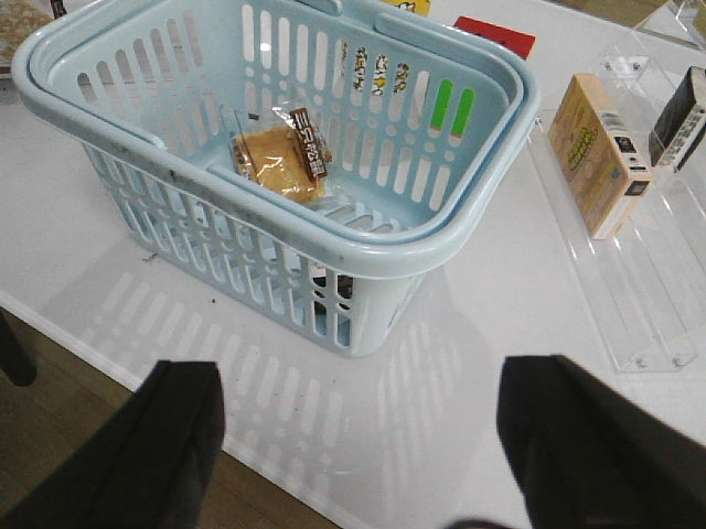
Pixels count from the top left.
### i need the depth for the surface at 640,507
Around 7.4 cm

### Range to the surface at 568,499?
Around 9.3 cm

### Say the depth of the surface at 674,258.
Around 53.0 cm

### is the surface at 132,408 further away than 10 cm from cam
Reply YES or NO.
NO

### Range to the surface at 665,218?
Around 56.1 cm

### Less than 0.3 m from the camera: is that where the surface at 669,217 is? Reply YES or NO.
NO

